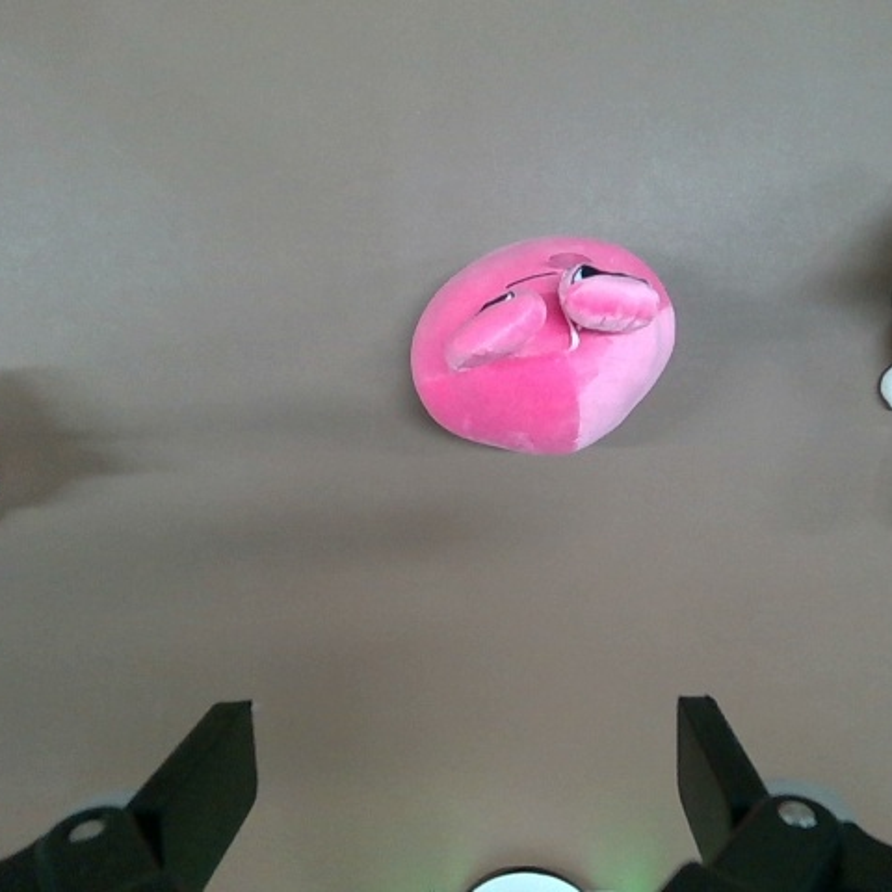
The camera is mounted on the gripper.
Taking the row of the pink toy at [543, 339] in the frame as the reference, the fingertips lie below it.
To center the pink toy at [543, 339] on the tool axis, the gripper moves 1.2 inches right and 3.7 inches up.
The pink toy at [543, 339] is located 11.7 inches from the end effector's fingertips.
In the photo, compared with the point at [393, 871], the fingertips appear higher.
